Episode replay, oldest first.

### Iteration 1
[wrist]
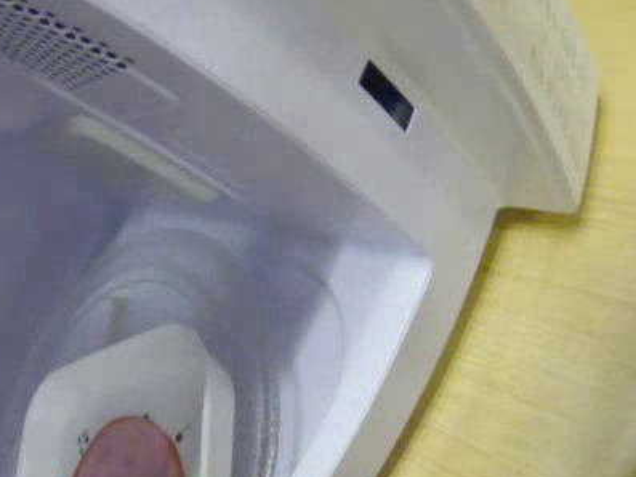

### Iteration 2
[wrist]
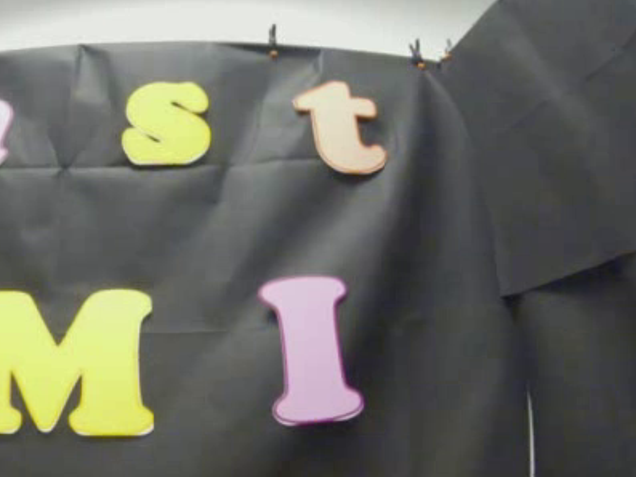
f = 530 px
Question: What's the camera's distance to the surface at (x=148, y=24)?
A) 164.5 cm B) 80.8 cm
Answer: A

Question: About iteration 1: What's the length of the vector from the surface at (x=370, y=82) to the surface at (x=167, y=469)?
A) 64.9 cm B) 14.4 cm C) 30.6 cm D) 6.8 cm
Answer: B

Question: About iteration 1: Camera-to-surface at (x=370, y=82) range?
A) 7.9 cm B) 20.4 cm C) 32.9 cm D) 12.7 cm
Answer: D

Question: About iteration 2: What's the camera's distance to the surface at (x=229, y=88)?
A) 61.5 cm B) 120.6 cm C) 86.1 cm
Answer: B

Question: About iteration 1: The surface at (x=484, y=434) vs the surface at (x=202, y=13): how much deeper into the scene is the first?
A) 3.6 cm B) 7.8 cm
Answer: B

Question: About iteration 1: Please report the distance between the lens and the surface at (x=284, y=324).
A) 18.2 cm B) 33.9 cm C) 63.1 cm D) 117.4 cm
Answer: A

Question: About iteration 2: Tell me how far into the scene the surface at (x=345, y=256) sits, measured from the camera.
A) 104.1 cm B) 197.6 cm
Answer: A

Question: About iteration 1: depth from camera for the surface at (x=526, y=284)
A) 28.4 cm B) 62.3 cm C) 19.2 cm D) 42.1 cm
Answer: C

